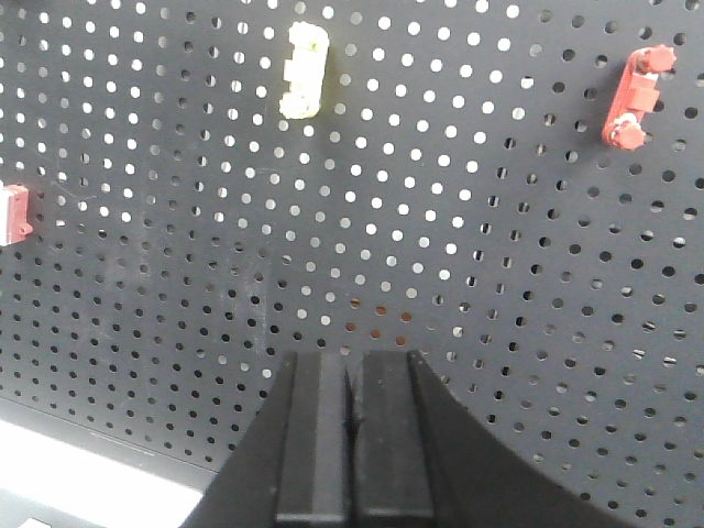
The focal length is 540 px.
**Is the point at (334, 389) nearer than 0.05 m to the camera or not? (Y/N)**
N

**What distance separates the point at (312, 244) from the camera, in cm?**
It's roughly 33.6 cm from the lens.

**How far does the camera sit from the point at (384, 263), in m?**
It's about 0.328 m away.

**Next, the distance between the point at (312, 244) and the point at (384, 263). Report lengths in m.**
Roughly 0.046 m.

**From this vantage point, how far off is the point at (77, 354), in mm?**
About 399 mm from the camera.

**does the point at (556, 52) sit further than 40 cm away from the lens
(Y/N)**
N

